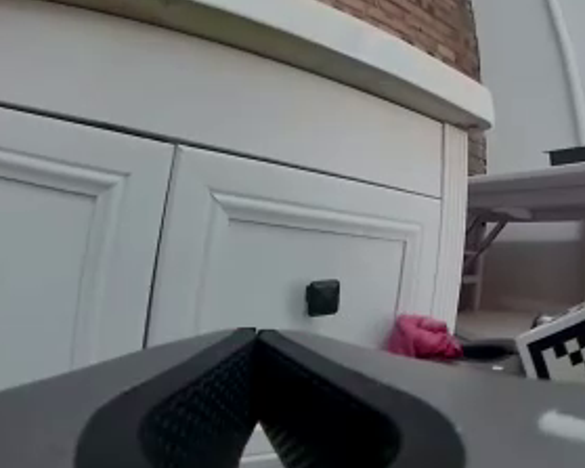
In camera coordinates, the spot at (237, 290) has a depth of 0.251 meters.
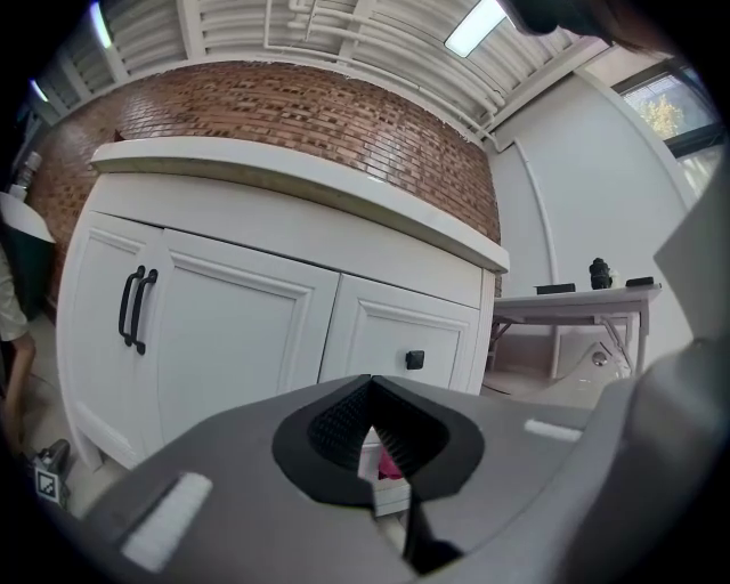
In camera coordinates, the spot at (499, 266) has a depth of 0.302 meters.
